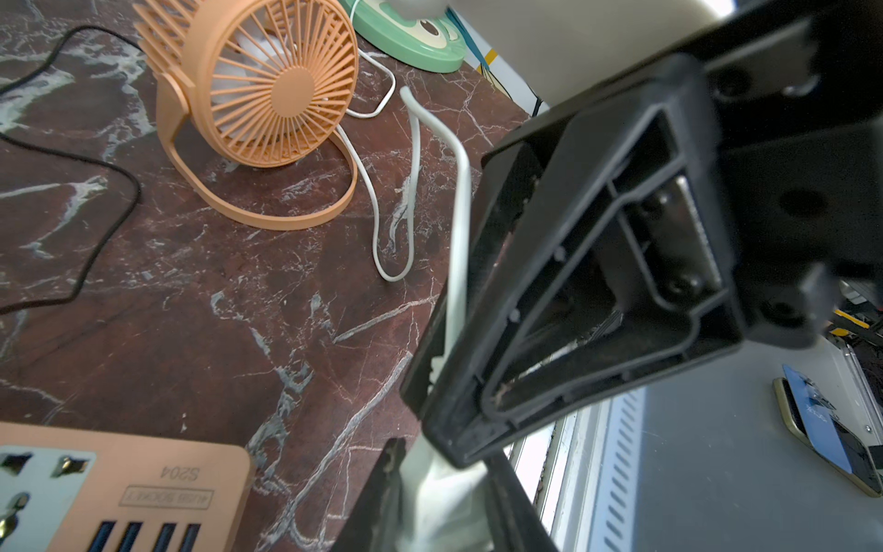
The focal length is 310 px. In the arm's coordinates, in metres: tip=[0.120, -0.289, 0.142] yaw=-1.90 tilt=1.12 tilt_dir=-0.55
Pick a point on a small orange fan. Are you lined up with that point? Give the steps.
Small orange fan: at (253, 64)
Going straight down, the gripper lands at: (440, 450)
Gap right in the image ≈ -0.114 m
Gap up in the image ≈ 0.202 m
Image right, in the arm's axes = (cos(yaw), sin(yaw)) = (cos(-1.90), sin(-1.90)) = (-0.323, -0.946)
Image up, in the arm's axes = (-sin(yaw), cos(yaw)) = (0.946, -0.323)
Move = gap right × image right + gap up × image up = -0.114 × (-0.323, -0.946) + 0.202 × (0.946, -0.323) = (0.228, 0.043) m
Target = tip + move = (0.120, -0.289) + (0.228, 0.043) = (0.348, -0.246) m
Distance to move = √(0.228² + 0.043²) = 0.232 m
Lined up (within 0.02 m)? 0.232 ≥ 0.02, so no
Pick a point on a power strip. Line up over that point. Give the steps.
Power strip: at (96, 491)
Going straight down, the gripper lands at: (440, 450)
Gap right in the image ≈ -0.114 m
Gap up in the image ≈ -0.008 m
Image right, in the arm's axes = (cos(yaw), sin(yaw)) = (cos(-1.90), sin(-1.90)) = (-0.323, -0.946)
Image up, in the arm's axes = (-sin(yaw), cos(yaw)) = (0.946, -0.323)
Move = gap right × image right + gap up × image up = -0.114 × (-0.323, -0.946) + (-0.008) × (0.946, -0.323) = (0.029, 0.110) m
Target = tip + move = (0.120, -0.289) + (0.029, 0.110) = (0.149, -0.179) m
Distance to move = √(0.029² + 0.110²) = 0.114 m
Lined up to begin with (within 0.02 m)? 0.114 ≥ 0.02, so no
